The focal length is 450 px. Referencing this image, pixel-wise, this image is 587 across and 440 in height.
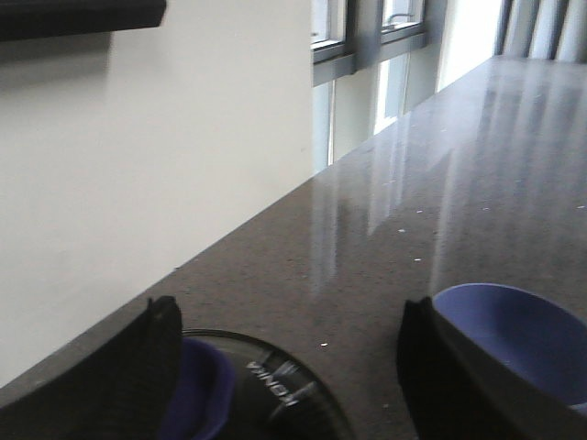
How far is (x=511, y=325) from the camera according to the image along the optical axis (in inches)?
17.50

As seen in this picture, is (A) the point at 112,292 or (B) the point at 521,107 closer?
(A) the point at 112,292

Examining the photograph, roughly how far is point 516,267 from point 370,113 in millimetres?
1086

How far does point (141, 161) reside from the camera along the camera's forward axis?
1.592ft

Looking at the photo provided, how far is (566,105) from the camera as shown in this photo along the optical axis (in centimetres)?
128.6

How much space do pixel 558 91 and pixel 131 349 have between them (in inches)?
65.07

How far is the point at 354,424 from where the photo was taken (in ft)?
1.268

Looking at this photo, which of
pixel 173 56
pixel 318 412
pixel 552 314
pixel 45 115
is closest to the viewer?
pixel 318 412

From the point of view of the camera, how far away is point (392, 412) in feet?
1.306

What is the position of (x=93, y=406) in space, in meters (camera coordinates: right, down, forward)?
(-0.029, 0.029, 0.065)

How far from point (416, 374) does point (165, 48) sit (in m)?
0.462

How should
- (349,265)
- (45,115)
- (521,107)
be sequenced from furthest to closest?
(521,107), (349,265), (45,115)

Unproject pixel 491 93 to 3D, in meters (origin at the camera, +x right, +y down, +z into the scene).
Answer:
(0.607, -0.335, 1.404)

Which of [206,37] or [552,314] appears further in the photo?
[206,37]

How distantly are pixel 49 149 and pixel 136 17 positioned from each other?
0.137m

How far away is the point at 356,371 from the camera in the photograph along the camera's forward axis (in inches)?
17.20

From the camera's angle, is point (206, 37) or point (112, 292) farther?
point (206, 37)

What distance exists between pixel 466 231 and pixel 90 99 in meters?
0.528

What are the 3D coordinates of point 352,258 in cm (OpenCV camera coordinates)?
(7.9, 7.6, 60.8)

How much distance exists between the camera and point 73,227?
0.434 metres

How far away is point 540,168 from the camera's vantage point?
0.882m

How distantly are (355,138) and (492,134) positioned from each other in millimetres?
651

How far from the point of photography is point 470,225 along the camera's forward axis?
689 mm
